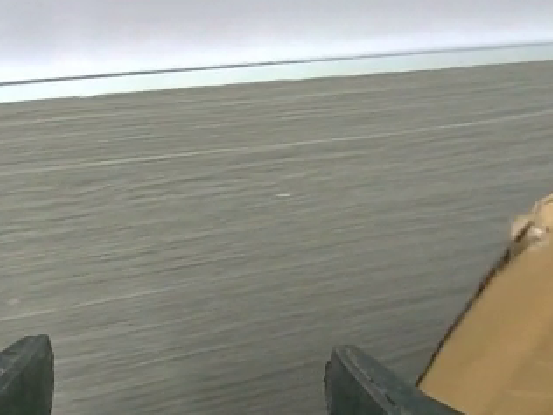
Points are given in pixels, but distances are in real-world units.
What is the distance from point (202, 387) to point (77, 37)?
0.186 metres

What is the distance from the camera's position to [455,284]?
324 millimetres

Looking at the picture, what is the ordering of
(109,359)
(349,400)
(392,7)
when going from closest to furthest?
(349,400) → (109,359) → (392,7)

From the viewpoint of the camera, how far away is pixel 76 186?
0.302 m

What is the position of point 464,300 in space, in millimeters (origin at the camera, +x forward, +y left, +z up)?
(321, -85, -43)

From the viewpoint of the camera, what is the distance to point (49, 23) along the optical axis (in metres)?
0.328

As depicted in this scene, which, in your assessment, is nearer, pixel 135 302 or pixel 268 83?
pixel 135 302

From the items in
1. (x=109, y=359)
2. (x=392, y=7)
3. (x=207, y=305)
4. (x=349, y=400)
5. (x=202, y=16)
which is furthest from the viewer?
(x=392, y=7)

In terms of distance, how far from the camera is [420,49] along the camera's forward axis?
0.416 metres

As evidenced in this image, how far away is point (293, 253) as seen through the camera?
0.311 metres

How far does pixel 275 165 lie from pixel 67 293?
0.120 meters

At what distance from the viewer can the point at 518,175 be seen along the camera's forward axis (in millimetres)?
374

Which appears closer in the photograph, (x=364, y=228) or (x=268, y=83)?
(x=364, y=228)

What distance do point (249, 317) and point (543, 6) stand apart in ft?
0.904

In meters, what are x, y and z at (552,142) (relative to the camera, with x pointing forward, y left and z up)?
(0.394, -0.147, 0.034)

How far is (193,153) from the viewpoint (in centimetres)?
32.9

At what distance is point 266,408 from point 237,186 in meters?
0.107

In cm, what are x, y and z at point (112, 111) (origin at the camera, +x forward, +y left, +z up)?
(33.2, 8.0, 4.7)

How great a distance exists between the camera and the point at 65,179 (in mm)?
303

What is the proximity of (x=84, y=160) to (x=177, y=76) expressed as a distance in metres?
0.073

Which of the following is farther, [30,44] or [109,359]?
[30,44]

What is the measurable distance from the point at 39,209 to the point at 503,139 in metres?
0.245

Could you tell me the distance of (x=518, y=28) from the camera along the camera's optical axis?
440 millimetres
